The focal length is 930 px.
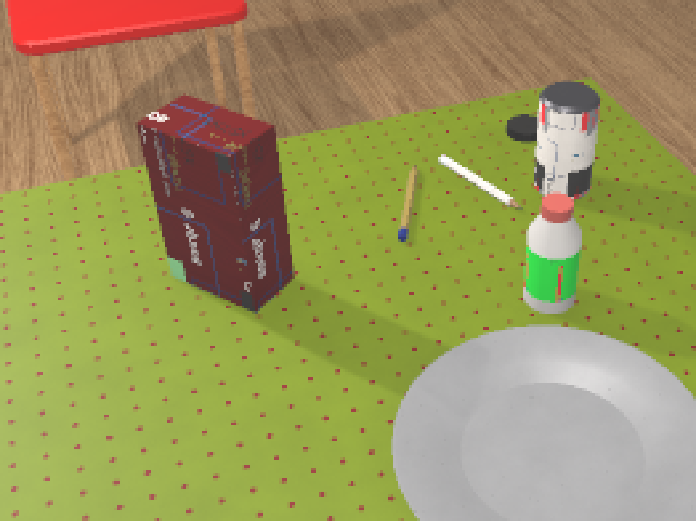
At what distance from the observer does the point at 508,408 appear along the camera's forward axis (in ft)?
2.614

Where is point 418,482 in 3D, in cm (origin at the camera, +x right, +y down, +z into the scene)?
(5.6, 17.3, 73.2)

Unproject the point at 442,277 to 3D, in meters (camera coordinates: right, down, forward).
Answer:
(0.096, 0.018, 0.940)

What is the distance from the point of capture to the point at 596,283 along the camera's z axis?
917mm

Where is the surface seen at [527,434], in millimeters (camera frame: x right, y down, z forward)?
(151, 146, 773)

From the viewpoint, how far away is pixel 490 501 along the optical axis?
727mm

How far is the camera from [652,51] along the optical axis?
263.8 centimetres

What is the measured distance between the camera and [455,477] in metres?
0.744

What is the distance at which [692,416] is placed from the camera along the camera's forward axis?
0.754 metres

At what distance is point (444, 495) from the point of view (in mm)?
726

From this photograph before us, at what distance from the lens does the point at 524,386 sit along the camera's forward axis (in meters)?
0.814

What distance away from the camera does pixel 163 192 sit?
0.894 m
